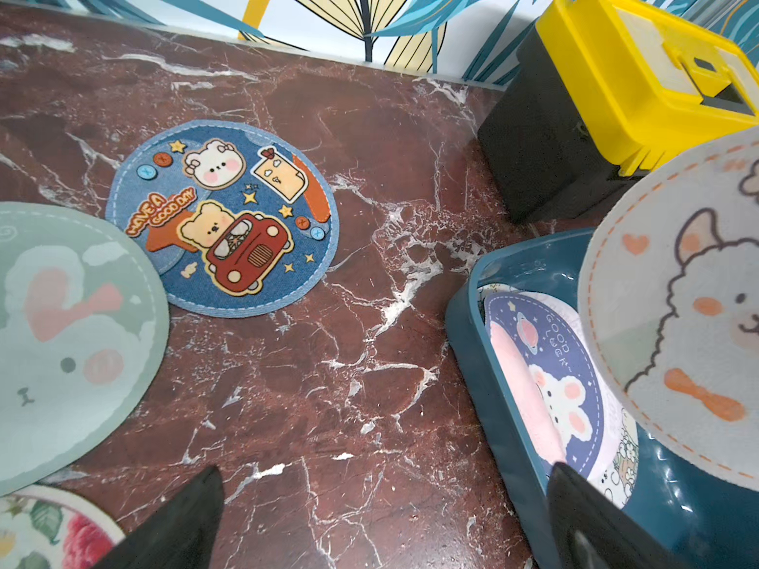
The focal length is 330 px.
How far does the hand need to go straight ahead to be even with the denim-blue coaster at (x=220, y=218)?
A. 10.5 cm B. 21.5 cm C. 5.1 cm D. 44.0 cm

B. 21.5 cm

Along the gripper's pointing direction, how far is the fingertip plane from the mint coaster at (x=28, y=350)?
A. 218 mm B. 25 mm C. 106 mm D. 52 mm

C. 106 mm

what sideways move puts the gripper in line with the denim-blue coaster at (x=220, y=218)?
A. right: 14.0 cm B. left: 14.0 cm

B. left: 14.0 cm

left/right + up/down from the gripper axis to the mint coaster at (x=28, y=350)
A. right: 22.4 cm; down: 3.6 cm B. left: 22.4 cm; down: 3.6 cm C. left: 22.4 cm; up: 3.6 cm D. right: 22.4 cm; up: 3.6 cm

B. left: 22.4 cm; down: 3.6 cm

